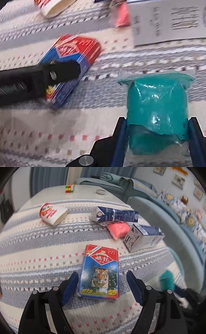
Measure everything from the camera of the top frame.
The teal sand-filled bag at (156, 106) sits 11.5 cm from the camera.
Point (33, 50) sits 29.8 cm from the camera.
Point (2, 10) sits 54.3 cm from the camera.
